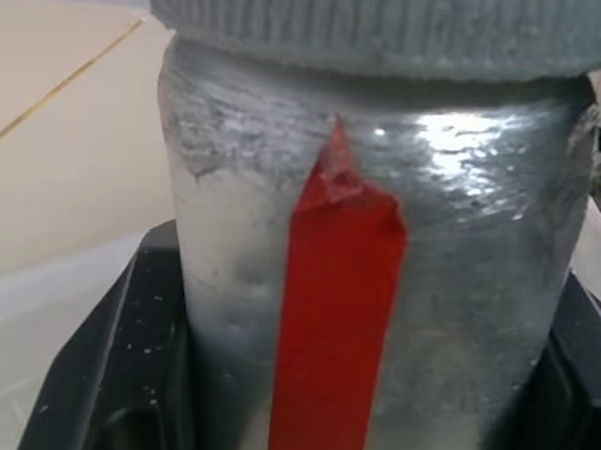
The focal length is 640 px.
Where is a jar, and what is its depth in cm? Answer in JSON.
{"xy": [374, 287], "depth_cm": 5.5}
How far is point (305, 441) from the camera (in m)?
0.06
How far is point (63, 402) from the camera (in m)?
0.06
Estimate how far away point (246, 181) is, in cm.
5.7
